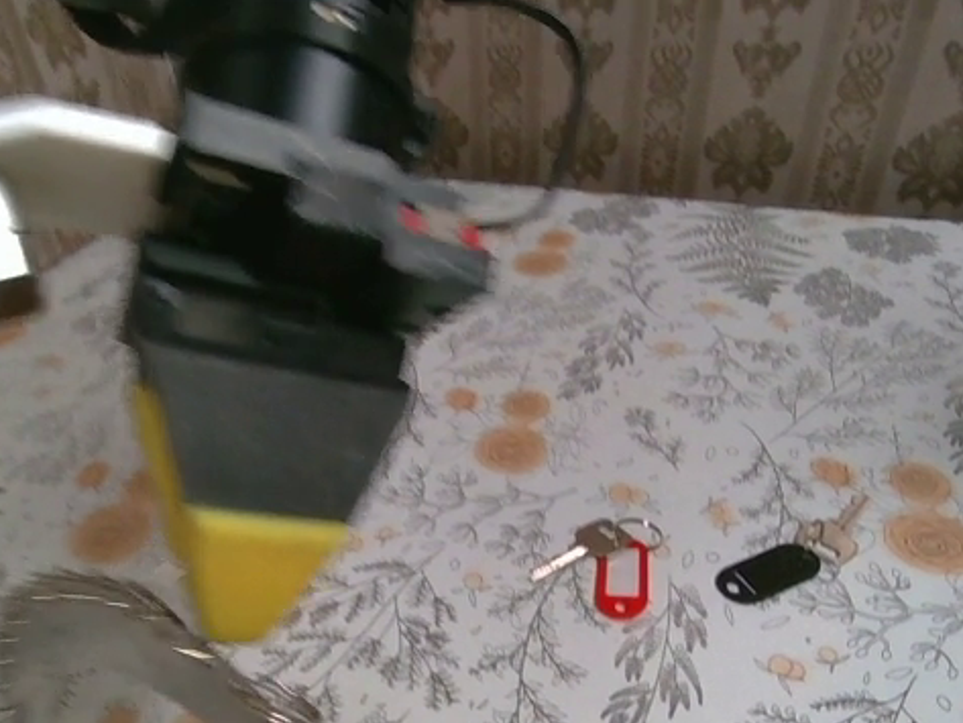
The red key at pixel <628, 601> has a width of 0.023 meters.
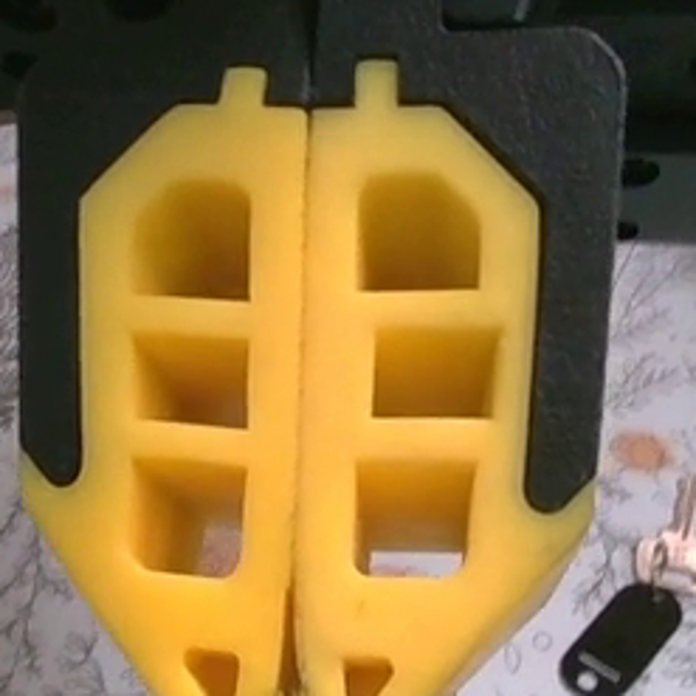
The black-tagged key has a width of 0.020 meters.
